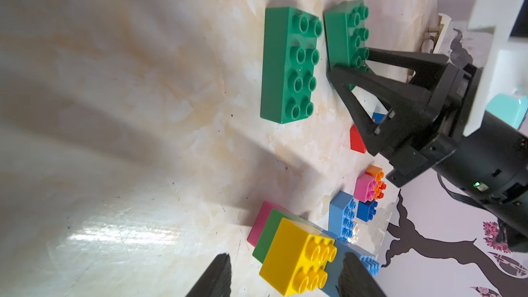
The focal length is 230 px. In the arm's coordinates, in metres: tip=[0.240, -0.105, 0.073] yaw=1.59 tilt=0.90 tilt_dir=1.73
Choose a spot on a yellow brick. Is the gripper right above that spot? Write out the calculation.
Yellow brick: at (299, 257)
Going straight down, the gripper lands at: (200, 208)
Gap right in the image ≈ 0.021 m
Gap up in the image ≈ -0.016 m
Image right, in the arm's axes = (cos(yaw), sin(yaw)) = (cos(1.59), sin(1.59)) = (-0.019, 1.000)
Image up, in the arm's axes = (-sin(yaw), cos(yaw)) = (-1.000, -0.019)
Move = gap right × image right + gap up × image up = 0.021 × (-0.019, 1.000) + (-0.016) × (-1.000, -0.019) = (0.016, 0.021) m
New position = tip + move = (0.240, -0.105) + (0.016, 0.021) = (0.256, -0.084) m
Distance to move = √(0.016² + 0.021²) = 0.026 m
Lined up (within 0.02 m)? 0.026 ≥ 0.02, so no
